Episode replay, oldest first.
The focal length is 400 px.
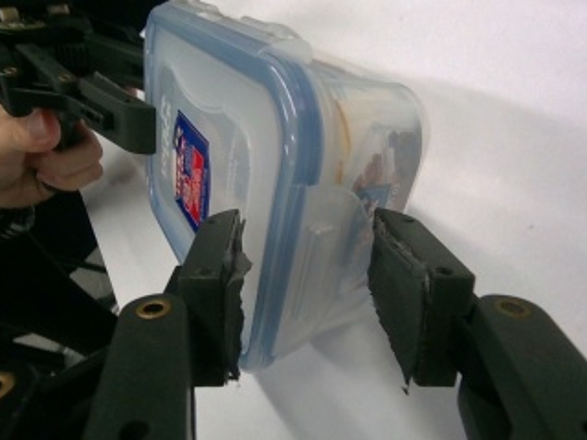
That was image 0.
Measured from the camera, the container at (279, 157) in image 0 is 3.4 inches away.
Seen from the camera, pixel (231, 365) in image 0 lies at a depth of 3.1 inches.
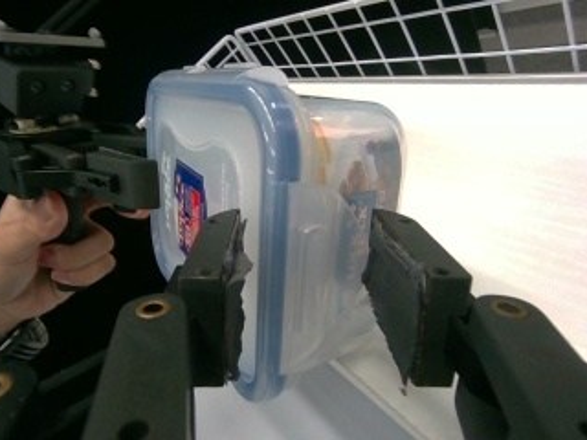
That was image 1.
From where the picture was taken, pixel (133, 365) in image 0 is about 2.2 inches away.
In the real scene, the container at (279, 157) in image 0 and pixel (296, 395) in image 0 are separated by 4.0 inches, point to point.
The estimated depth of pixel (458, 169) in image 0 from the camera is 6.1 inches.
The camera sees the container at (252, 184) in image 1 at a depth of 3.9 inches.
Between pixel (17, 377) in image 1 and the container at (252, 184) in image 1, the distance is 2.5 inches.
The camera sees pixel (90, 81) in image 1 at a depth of 9.6 inches.
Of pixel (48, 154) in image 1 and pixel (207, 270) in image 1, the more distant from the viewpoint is pixel (48, 154) in image 1.
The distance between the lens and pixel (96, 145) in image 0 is 9.4 inches.
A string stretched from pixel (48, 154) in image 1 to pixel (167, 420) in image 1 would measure 7.7 inches.
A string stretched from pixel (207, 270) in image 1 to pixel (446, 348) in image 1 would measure 1.9 inches.
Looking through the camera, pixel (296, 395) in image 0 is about 5.8 inches away.
